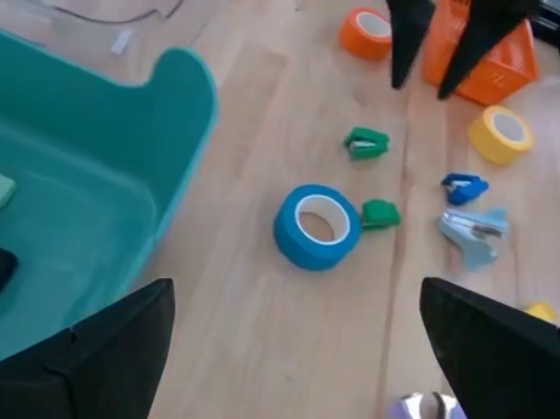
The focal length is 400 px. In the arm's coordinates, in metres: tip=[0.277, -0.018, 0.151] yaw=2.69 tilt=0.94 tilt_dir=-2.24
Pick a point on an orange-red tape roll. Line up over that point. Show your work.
Orange-red tape roll: pixel (367, 34)
Going straight down, the gripper lands at: (204, 385)
Offset right in the picture ~ 0.144 m
Offset up in the picture ~ 0.357 m
Picture right, in the arm's axes = (cos(yaw), sin(yaw)) = (cos(2.69), sin(2.69)) = (-0.900, 0.436)
Picture up, in the arm's axes = (-sin(yaw), cos(yaw)) = (-0.436, -0.900)
Move = offset right * picture right + offset up * picture up = 0.144 * (-0.900, 0.436) + 0.357 * (-0.436, -0.900) = (-0.285, -0.259) m
New position = tip + move = (0.277, -0.018) + (-0.285, -0.259) = (-0.008, -0.277) m
Length of the move = sqrt((-0.285)**2 + (-0.259)**2) = 0.385 m
Lined up before moving (within 0.02 m)? 0.385 >= 0.02, so no
